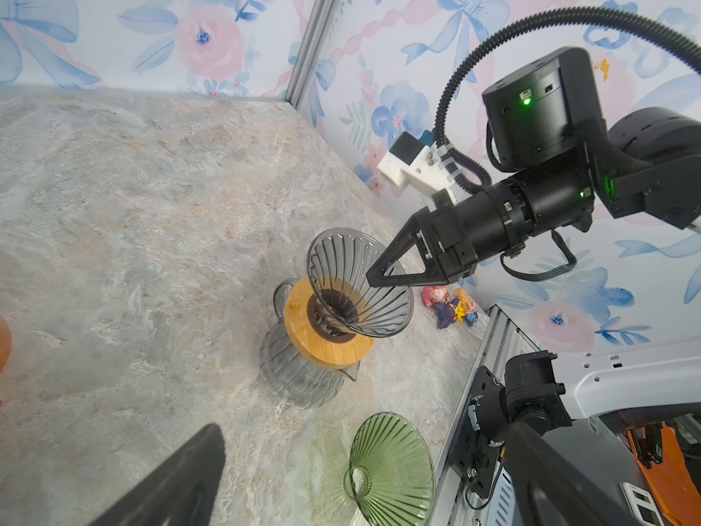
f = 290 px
(1) Distance of the carafe near (291, 382) relative to the wooden collar near (315, 347)?
Solution: About 2.6 in.
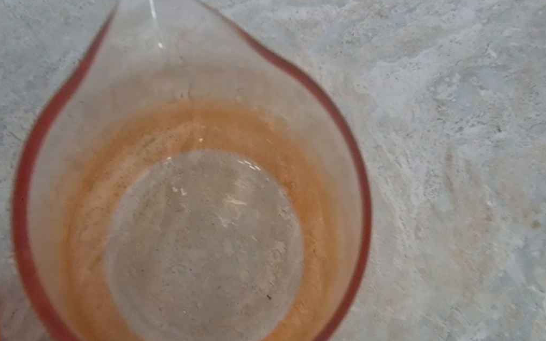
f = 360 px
(2) Distance of the point at (139, 312) relative to the point at (518, 146)?
Solution: About 8.2 in.
